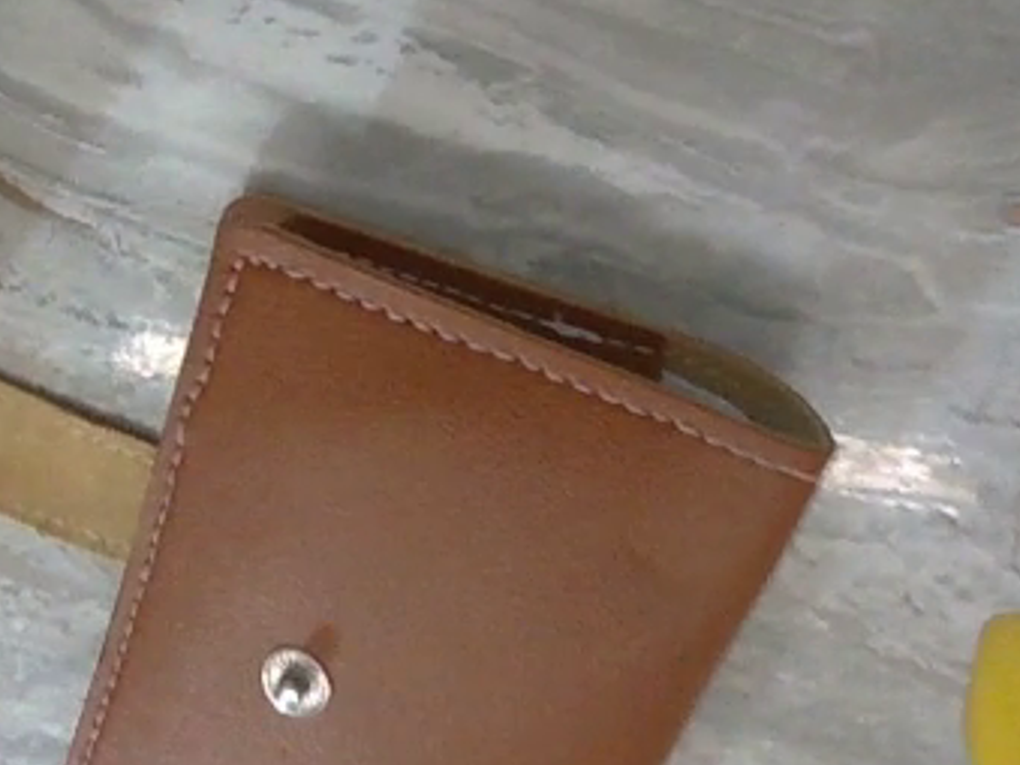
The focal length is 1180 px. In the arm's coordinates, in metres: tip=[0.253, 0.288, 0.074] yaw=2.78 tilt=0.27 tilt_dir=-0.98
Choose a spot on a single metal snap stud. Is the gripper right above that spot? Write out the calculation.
Single metal snap stud: at (296, 682)
Spot straight below the gripper: (538, 474)
Gap right in the picture ≈ -0.030 m
Gap up in the picture ≈ -0.032 m
Picture right, in the arm's axes = (cos(yaw), sin(yaw)) = (cos(2.78), sin(2.78)) = (-0.935, 0.354)
Picture up, in the arm's axes = (-sin(yaw), cos(yaw)) = (-0.354, -0.935)
Move = gap right × picture right + gap up × picture up = -0.030 × (-0.935, 0.354) + (-0.032) × (-0.354, -0.935) = (0.039, 0.019) m
Goal = tip + move = (0.253, 0.288) + (0.039, 0.019) = (0.292, 0.307) m
Distance to move = √(0.039² + 0.019²) = 0.043 m
Lined up (within 0.02 m)? 0.043 ≥ 0.02, so no
